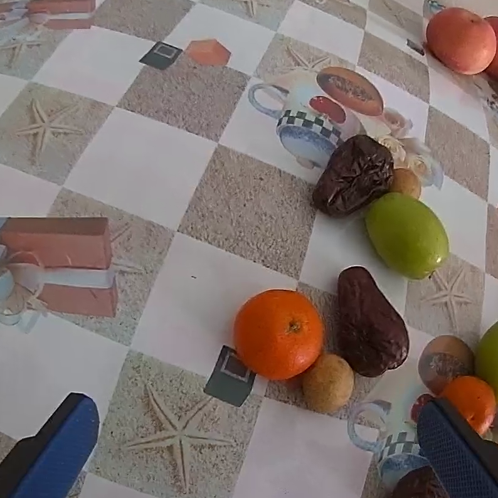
- Would the wrinkled dark fruit at (x=372, y=339) get closer to the centre if the camera's view shifted left?
A. yes B. no
- B
- Which side, right or left, should the arm veer to deliberately nudge the small tan fruit at (x=327, y=384)?
A. left B. right
- B
- Pushing the small tan fruit at (x=327, y=384) rightward: does that bring it nearer the image centre?
A. yes B. no
- B
